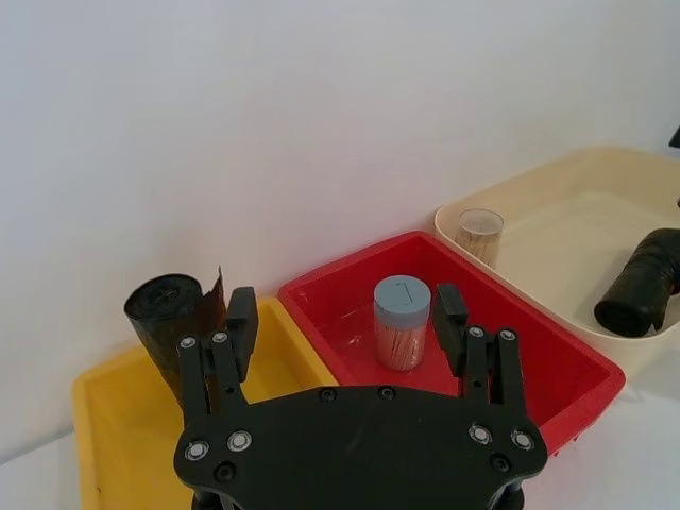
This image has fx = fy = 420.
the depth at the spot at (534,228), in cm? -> About 57.7 cm
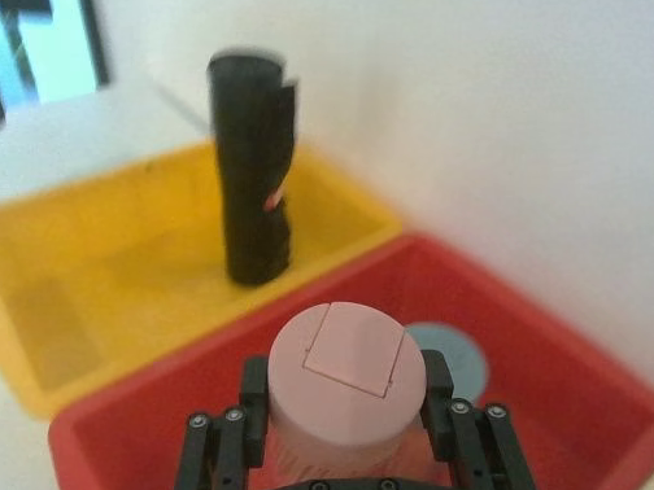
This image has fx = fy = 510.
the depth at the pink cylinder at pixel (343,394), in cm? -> About 14.4 cm
